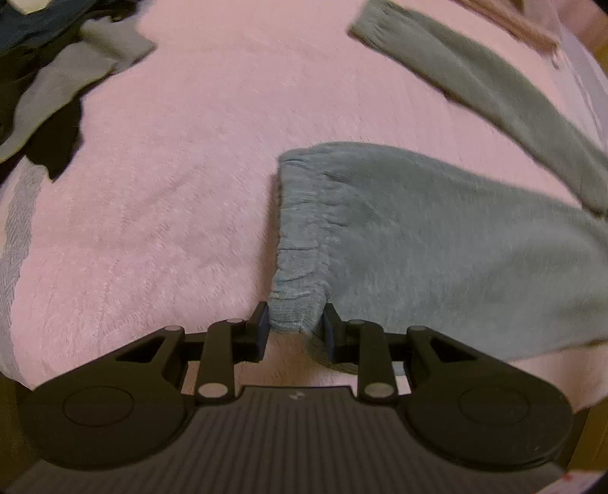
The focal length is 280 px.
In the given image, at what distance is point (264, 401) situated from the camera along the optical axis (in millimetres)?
61

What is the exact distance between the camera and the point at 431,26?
1.017ft

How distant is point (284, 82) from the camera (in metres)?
0.273

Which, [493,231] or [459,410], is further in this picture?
[493,231]

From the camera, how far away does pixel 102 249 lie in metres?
0.206

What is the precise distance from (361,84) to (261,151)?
15.1 cm

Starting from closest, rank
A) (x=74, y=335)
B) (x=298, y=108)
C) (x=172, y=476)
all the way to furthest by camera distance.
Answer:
(x=172, y=476) < (x=74, y=335) < (x=298, y=108)

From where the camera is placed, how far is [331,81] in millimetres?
280

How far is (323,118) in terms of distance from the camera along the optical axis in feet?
0.876

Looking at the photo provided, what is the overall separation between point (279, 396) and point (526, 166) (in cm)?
42.5

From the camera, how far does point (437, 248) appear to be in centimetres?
21.6

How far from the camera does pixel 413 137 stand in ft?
0.905

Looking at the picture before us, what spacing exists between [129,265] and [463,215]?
0.296 metres

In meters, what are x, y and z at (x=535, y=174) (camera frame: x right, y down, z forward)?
(0.335, -0.113, 0.294)

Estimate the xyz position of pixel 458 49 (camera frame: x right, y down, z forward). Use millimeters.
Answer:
(247, -326, 314)

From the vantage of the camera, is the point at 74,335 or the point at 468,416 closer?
the point at 468,416

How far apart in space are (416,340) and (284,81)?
293 mm

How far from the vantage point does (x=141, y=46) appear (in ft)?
0.833

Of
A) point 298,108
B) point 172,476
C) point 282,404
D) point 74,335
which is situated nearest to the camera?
point 172,476

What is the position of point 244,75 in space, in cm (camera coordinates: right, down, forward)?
(-6.7, -20.0, 26.9)

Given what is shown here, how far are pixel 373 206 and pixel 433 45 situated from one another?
32.7 centimetres

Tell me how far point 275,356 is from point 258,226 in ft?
0.339

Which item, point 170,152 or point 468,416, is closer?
point 468,416
